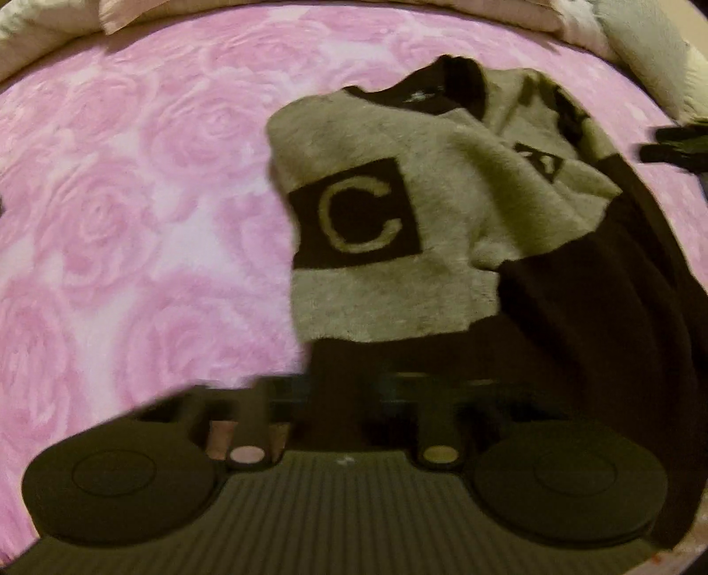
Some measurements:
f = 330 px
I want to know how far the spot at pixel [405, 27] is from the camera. 33.5 centimetres
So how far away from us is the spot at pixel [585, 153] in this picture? 28.1 centimetres
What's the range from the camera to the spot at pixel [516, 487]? 4.9 centimetres
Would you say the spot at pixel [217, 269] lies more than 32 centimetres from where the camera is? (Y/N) N
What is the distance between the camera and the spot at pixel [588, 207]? 23.7 centimetres
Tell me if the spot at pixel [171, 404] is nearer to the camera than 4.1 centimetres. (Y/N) N
